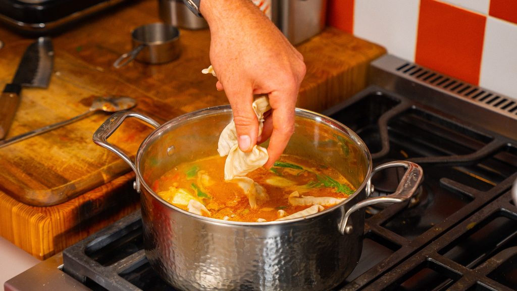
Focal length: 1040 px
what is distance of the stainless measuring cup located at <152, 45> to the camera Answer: about 144.4 cm
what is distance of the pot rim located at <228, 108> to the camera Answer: about 115.1 cm
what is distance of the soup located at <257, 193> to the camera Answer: about 112.2 cm
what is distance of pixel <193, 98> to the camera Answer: about 136.9 cm
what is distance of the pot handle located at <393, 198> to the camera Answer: about 97.9 cm
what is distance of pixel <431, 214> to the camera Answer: about 118.8 cm
